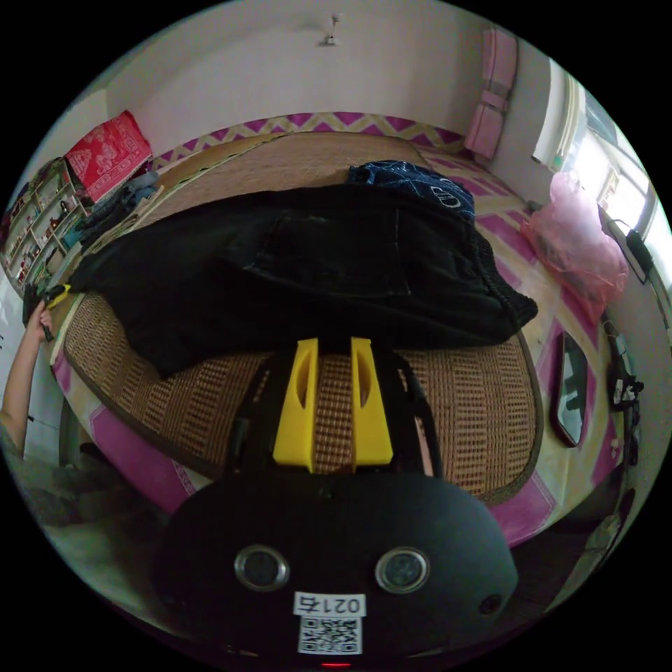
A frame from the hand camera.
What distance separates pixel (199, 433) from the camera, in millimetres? 194 mm
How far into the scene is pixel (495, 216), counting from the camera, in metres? 0.469 m
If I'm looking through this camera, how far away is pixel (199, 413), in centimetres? 20.6 cm
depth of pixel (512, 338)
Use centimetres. 25.6 cm
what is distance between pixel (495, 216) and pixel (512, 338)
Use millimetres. 539 mm
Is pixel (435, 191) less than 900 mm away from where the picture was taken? Yes
